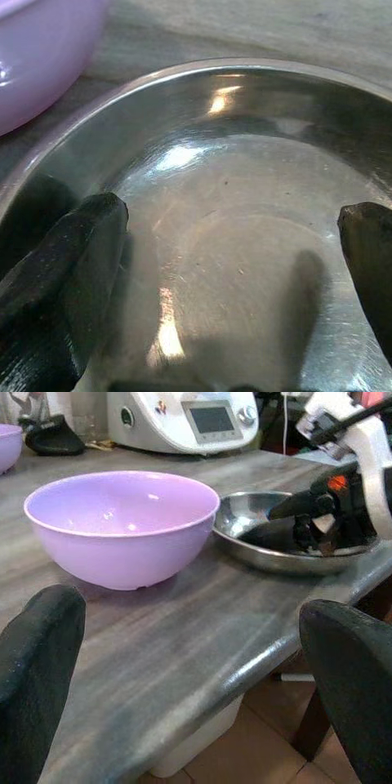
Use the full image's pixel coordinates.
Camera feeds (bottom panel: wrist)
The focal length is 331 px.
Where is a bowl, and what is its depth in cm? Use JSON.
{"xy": [122, 524], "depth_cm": 30.5}
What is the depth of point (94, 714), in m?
0.165
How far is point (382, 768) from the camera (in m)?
0.066
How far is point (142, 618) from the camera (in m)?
0.227
